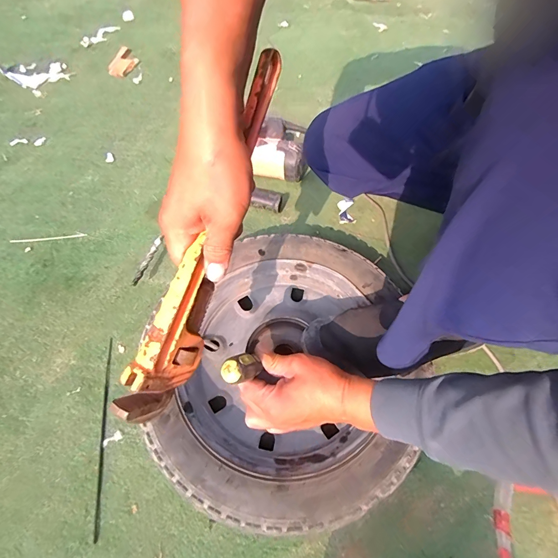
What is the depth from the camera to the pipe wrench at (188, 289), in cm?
33.0
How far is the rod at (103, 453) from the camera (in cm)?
53.3
